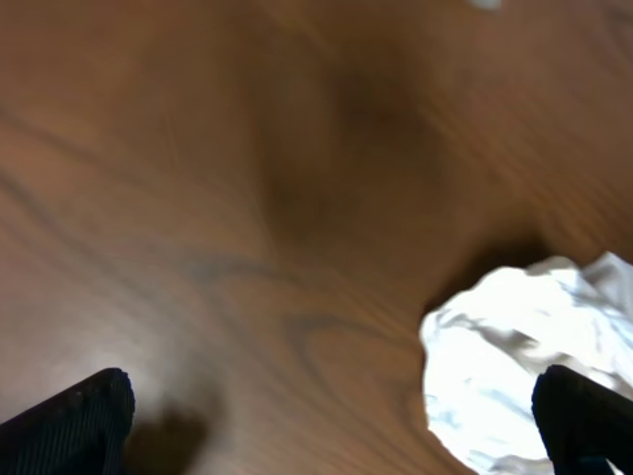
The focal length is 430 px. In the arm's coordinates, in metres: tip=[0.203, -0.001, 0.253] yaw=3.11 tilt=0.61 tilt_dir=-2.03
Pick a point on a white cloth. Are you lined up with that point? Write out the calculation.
White cloth: pixel (514, 341)
Going straight down, the gripper lands at: (241, 307)
Offset right in the image ≈ 0.222 m
Offset up in the image ≈ -0.026 m
Image right, in the arm's axes = (cos(yaw), sin(yaw)) = (cos(3.11), sin(3.11)) = (-1.000, 0.032)
Image up, in the arm's axes = (-sin(yaw), cos(yaw)) = (-0.032, -1.000)
Move = offset right × image right + offset up × image up = 0.222 × (-1.000, 0.032) + (-0.026) × (-0.032, -1.000) = (-0.221, 0.033) m
Target = tip + move = (0.203, -0.001) + (-0.221, 0.033) = (-0.018, 0.032) m
Length of the move = √((-0.221)² + 0.033²) = 0.223 m
Lined up (within 0.02 m)? 0.223 ≥ 0.02, so no
